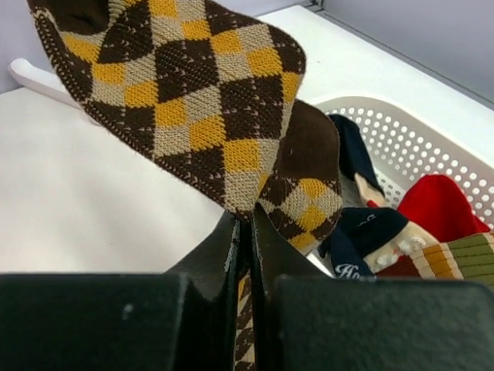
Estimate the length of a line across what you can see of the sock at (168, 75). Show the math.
True span ≈ 9.7 cm
Edges: (28, 2), (283, 135)
Apparent span = √((283 − 28)² + (135 − 2)²) = 288 px
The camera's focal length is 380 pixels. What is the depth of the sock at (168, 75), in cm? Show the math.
Depth = focal length × true span ÷ apparent span = 380 × 9.7 ÷ 288 = 12.8 cm
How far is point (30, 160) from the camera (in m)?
0.47
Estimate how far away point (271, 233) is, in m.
0.11
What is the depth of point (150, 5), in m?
0.14
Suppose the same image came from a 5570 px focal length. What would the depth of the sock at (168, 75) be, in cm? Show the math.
Depth = focal length × true span ÷ apparent span = 5570 × 9.7 ÷ 288 = 187.6 cm
